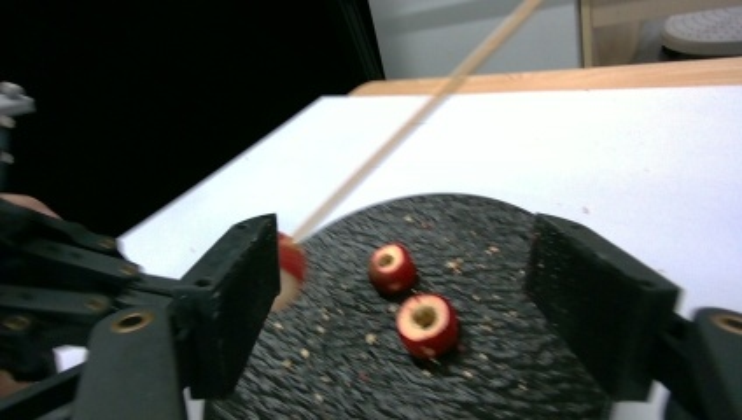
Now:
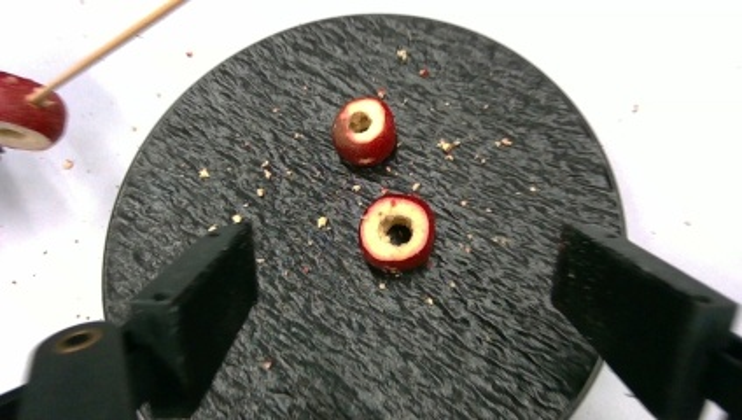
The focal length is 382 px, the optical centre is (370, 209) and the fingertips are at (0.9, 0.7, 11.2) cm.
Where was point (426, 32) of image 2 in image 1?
[421, 202]
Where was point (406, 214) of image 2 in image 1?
[428, 304]
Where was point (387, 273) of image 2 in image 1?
[427, 361]
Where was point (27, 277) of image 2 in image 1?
out of view
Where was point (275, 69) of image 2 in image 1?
[324, 250]
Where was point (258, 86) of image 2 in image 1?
[314, 264]
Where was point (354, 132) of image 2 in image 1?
[382, 267]
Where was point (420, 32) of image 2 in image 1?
[417, 203]
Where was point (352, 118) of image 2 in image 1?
[380, 260]
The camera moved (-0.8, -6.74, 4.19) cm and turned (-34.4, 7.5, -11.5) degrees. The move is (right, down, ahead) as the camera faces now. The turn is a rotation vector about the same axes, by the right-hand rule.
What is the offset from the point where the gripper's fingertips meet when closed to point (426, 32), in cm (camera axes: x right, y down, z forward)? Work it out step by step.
Match in image 1: (421, 202)
Lens distortion: small
With the camera's turn undone = (421, 202) rotated by (34.4, -7.5, 11.5) degrees = (402, -51)
Shift in y = -51 - 32 = -83 px
Pixels from centre = -51 - 209 = -260 px
Depth = (focal length * move down - pixels from centre * move ahead) / shift = (382 * (-6.74) - (-260) * 4.19) / (-83) = (-2574.68 - (-1089.4)) / (-83) = -1485.28 / (-83) = 17.9 cm
Right of the camera = (x - centre x) * depth / focal length = (426 - 370) * 17.9 / 382 = 2.6 cm
Down from the camera = (y - centre y) * depth / focal length = (32 - 209) * 17.9 / 382 = -8.3 cm
From the fingertips = (right, down, depth) - fingertips = (2.6, -8.3, 17.9) - (0.9, 0.7, 11.2) = (1.7, -9.0, 6.7) cm
Between the fingers? no
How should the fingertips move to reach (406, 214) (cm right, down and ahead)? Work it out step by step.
Match in image 1: (428, 304)
Lens distortion: small
With the camera's turn undone = (428, 304) rotated by (34.4, -7.5, 11.5) degrees = (381, 73)
Shift in y = 73 - 214 = -141 px
Pixels from centre = 73 - 209 = -136 px
Depth = (focal length * move down - pixels from centre * move ahead) / shift = (382 * (-6.74) - (-136) * 4.19) / (-141) = (-2574.68 - (-569.84)) / (-141) = -2004.84 / (-141) = 14.2 cm
Right of the camera = (x - centre x) * depth / focal length = (406 - 370) * 14.2 / 382 = 1.3 cm
Down from the camera = (y - centre y) * depth / focal length = (214 - 209) * 14.2 / 382 = 0.2 cm
From the fingertips = (right, down, depth) - fingertips = (1.3, 0.2, 14.2) - (0.9, 0.7, 11.2) = (0.4, -0.5, 3.0) cm
Between the fingers? no
